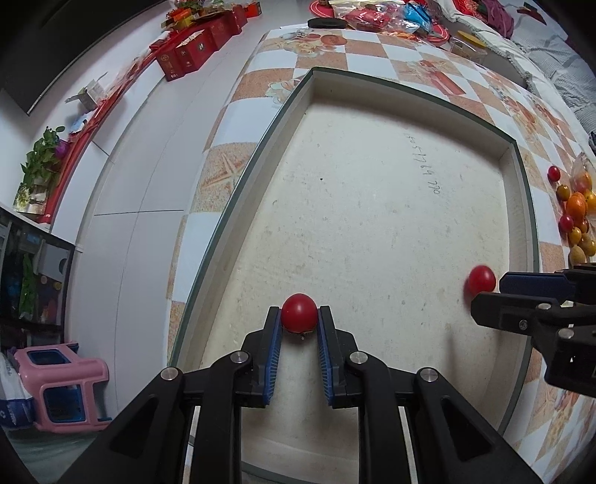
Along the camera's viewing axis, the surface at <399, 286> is 13 cm out.
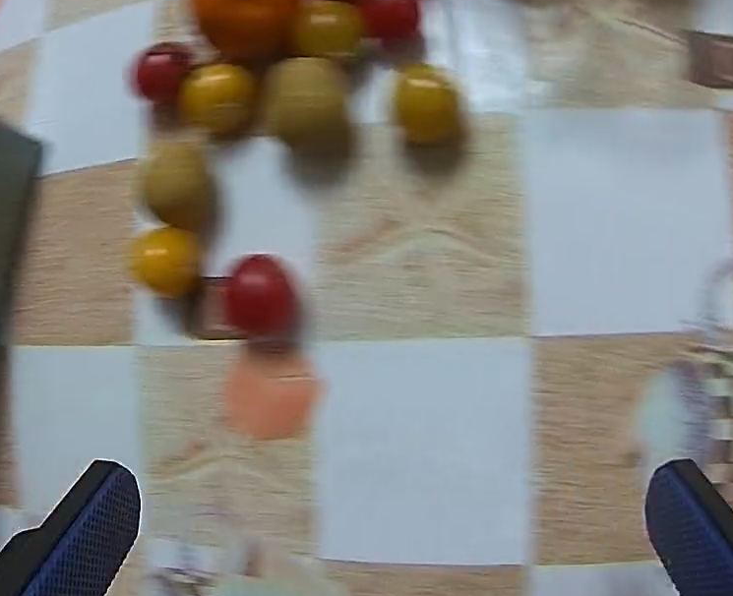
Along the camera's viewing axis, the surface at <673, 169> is 16 cm out.
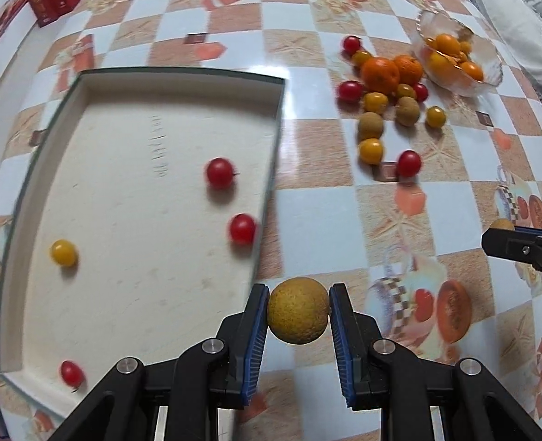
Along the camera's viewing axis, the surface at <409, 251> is 21 cm out.
